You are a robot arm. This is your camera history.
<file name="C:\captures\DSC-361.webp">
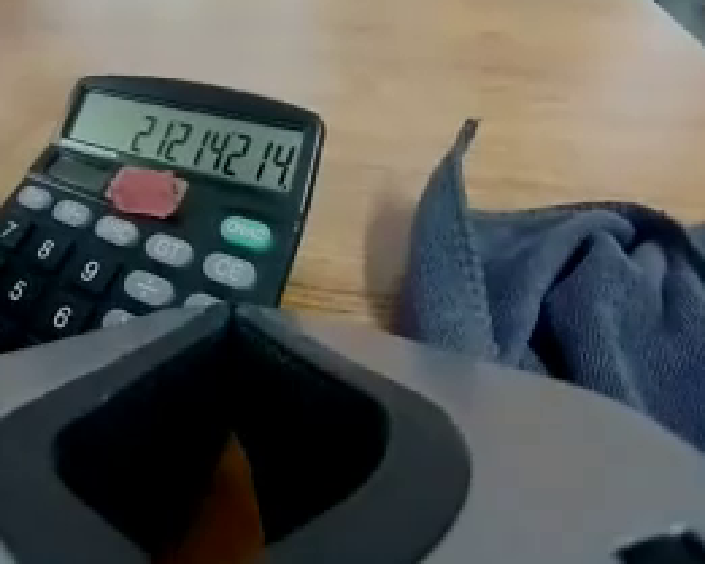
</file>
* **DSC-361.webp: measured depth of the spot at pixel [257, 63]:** 22 cm.
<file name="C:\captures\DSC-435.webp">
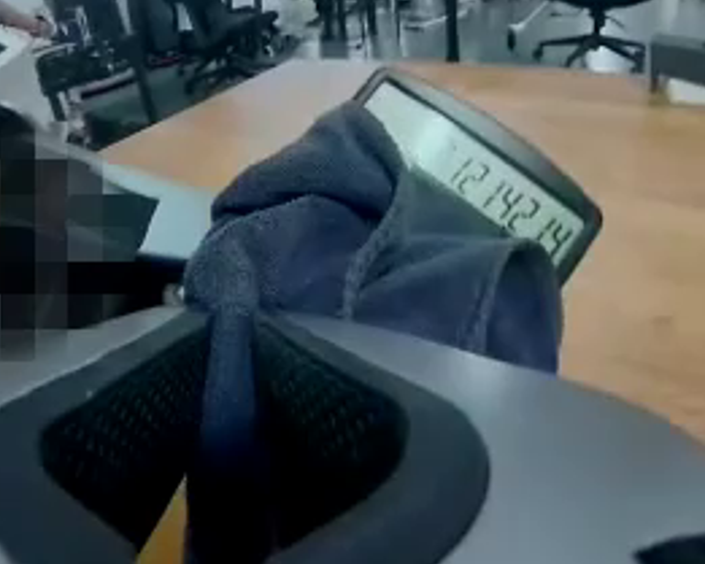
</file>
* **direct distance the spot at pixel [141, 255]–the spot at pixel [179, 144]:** 60 cm.
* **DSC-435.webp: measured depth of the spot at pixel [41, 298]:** 11 cm.
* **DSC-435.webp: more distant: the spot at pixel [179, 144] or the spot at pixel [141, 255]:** The spot at pixel [179, 144].
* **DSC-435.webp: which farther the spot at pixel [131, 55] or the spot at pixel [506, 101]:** The spot at pixel [131, 55].
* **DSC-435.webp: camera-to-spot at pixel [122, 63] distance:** 138 cm.
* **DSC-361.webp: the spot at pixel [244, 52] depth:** 23 cm.
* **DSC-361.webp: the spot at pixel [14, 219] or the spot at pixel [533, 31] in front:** The spot at pixel [14, 219].
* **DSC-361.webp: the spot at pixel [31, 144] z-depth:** 17 cm.
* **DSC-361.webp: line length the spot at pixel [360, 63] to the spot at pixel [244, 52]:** 8 cm.
